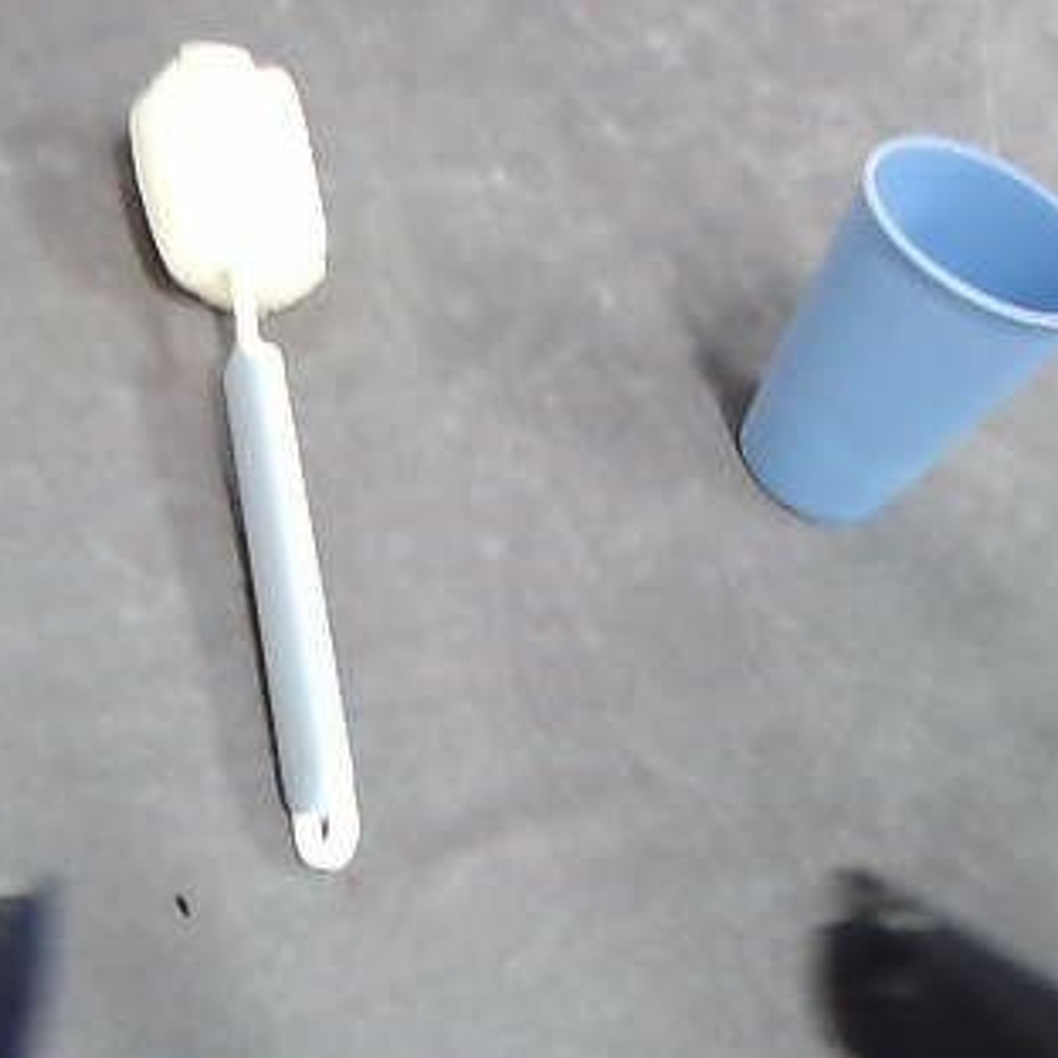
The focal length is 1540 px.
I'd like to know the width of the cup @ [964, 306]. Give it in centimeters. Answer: About 6.9 cm
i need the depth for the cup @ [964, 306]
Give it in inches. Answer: About 17.3 in
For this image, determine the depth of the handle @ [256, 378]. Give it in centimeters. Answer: About 45.5 cm
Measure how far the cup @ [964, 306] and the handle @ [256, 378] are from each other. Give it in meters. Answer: About 0.205 m
